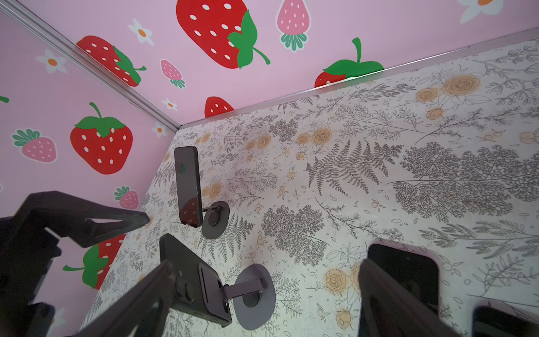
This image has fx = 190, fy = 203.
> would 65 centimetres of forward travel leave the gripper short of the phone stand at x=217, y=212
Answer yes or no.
No
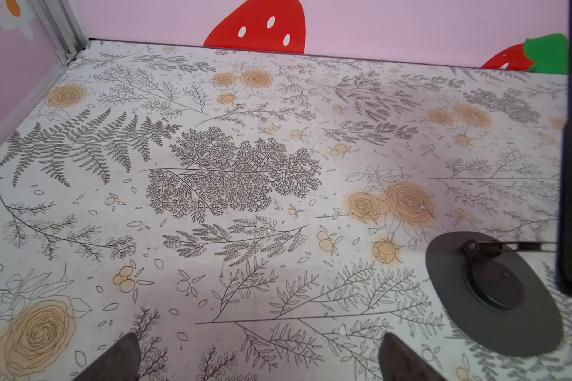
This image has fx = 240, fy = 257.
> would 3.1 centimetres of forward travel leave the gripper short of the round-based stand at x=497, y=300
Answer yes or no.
Yes
